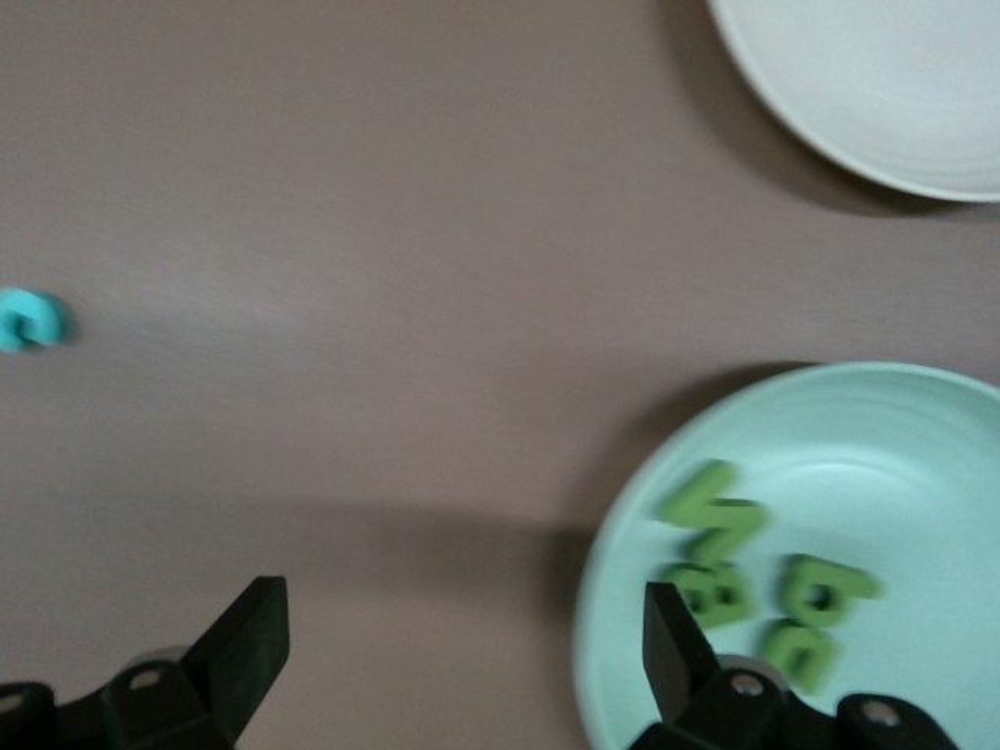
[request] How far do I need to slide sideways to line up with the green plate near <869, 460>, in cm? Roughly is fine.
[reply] My estimate is 15 cm to the right.
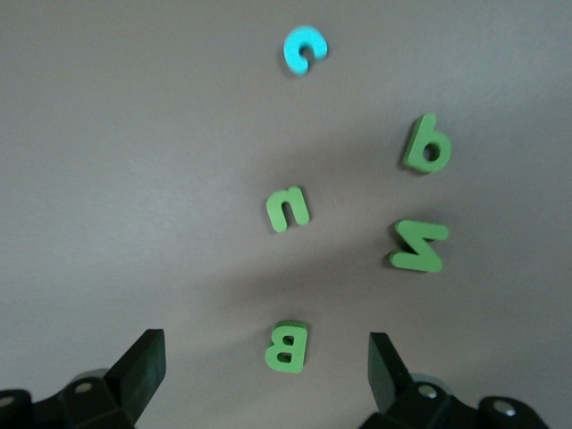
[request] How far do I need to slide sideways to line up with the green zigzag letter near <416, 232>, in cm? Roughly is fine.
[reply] My estimate is 9 cm to the right.
